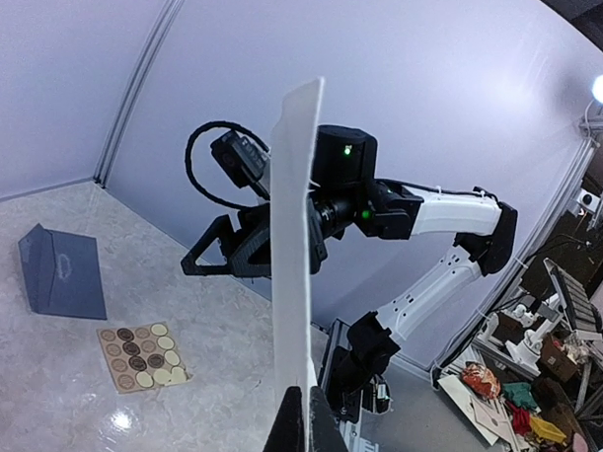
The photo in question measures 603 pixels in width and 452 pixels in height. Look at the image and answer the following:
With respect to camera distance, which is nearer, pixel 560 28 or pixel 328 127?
pixel 328 127

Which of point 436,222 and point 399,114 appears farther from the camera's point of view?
point 399,114

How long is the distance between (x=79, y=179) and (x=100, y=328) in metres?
0.511

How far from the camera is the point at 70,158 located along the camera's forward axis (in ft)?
2.302

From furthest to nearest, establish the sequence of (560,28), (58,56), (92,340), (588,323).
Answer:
(588,323)
(560,28)
(58,56)
(92,340)

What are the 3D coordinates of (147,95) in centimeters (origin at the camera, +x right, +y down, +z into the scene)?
(-39.2, -33.3, 78.8)

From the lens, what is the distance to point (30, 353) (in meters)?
0.329

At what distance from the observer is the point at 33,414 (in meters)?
0.268

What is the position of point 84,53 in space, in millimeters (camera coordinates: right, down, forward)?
(-449, -357, 564)

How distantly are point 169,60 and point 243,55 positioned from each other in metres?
0.200

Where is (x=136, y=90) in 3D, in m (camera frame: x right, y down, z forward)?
(-0.420, -0.346, 0.777)

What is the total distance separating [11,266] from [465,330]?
948 millimetres

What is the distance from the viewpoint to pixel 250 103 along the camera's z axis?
744 millimetres

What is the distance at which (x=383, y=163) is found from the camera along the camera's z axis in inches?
28.42

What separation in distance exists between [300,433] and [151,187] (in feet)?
2.876

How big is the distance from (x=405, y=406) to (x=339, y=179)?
1.714 ft

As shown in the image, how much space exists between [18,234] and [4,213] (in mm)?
70

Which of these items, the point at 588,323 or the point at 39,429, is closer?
the point at 39,429

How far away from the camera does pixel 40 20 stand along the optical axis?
41.2 centimetres

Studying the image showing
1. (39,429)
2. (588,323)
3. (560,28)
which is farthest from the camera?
(588,323)

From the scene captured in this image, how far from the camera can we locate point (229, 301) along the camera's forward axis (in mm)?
681

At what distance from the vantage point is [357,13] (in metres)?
0.651

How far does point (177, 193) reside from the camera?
831 millimetres
